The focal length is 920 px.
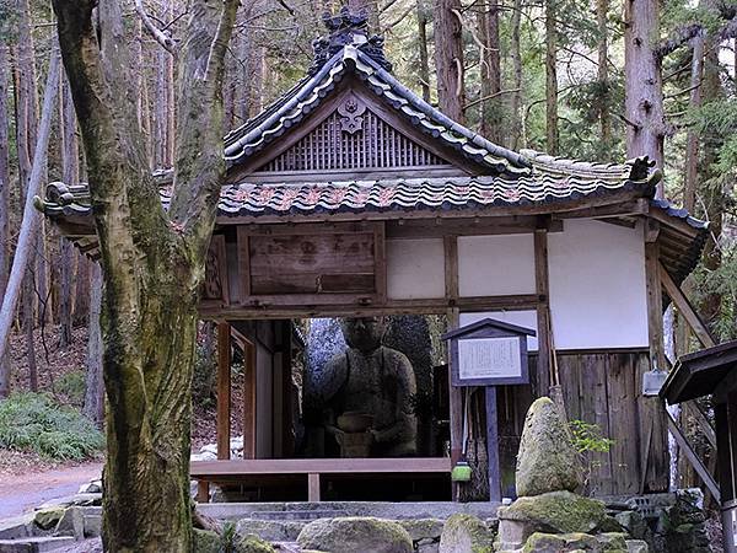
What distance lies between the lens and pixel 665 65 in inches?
765

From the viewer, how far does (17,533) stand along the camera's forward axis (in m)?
8.94

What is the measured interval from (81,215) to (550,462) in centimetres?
537

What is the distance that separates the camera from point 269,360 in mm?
13531

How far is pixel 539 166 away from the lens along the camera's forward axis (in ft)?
36.1

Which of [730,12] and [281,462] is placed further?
[730,12]

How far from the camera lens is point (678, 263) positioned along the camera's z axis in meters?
12.1

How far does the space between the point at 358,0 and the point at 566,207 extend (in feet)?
35.0

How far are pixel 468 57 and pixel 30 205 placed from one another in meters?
11.4

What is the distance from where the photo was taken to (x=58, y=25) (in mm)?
4539

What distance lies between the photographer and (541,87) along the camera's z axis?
2745 centimetres

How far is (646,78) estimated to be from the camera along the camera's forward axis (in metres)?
13.1

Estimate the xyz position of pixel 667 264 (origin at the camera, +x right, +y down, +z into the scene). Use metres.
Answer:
(4.00, -0.16, 12.27)

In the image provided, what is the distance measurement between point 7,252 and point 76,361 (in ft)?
12.9

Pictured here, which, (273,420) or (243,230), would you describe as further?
(273,420)

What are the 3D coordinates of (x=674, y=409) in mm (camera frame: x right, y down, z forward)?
(4882, 2123, 14609)

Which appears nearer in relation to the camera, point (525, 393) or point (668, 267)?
point (525, 393)

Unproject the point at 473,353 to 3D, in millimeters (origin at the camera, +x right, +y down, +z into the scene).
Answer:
(1050, 768, 9172)

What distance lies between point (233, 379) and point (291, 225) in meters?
16.0

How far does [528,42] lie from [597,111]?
23.7ft

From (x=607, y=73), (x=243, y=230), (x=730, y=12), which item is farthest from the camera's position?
(x=607, y=73)

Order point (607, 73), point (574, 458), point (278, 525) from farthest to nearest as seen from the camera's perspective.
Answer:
point (607, 73) > point (278, 525) > point (574, 458)

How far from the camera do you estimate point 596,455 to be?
9.64 m
